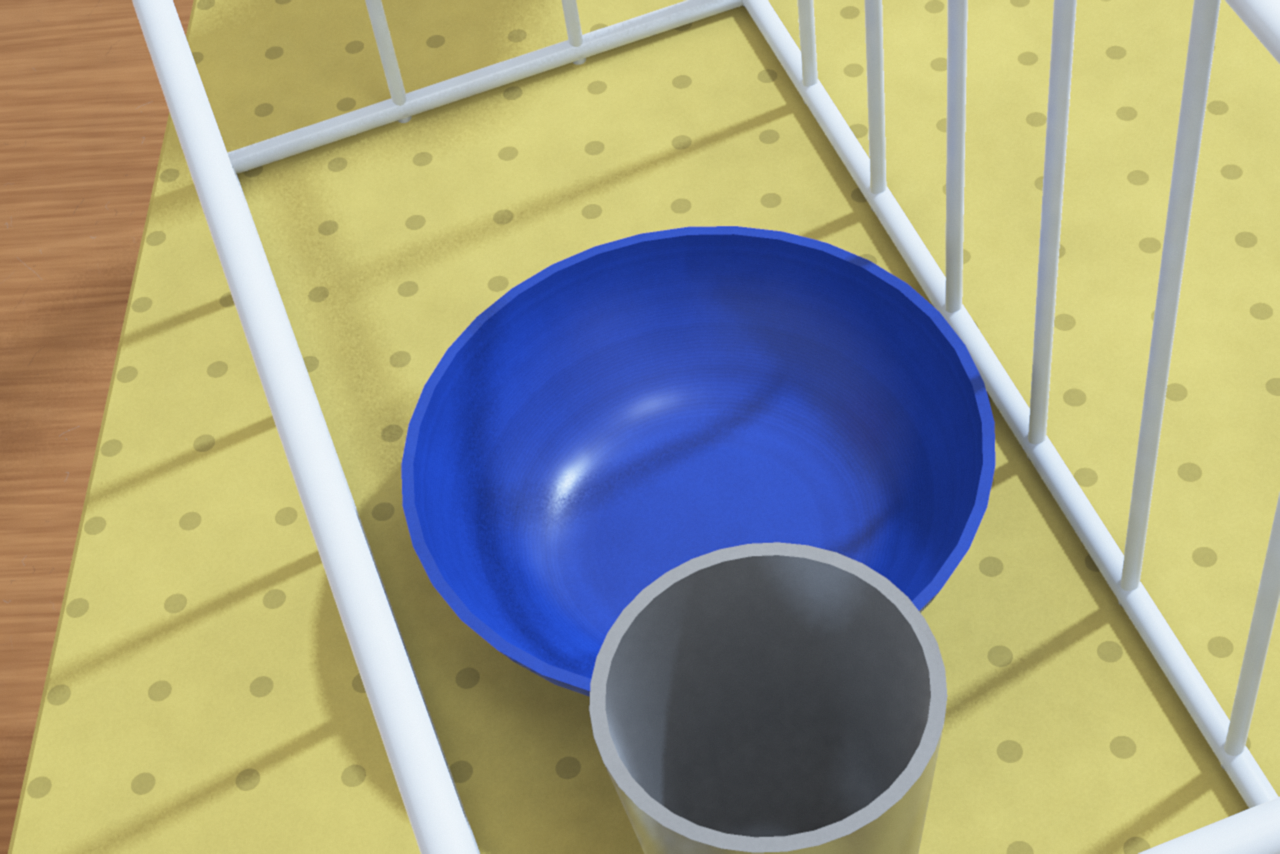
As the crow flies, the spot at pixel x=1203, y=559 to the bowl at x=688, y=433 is 13.9 cm.
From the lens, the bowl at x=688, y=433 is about 57.9 cm away.
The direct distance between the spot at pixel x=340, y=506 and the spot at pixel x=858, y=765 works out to 18.3 cm.
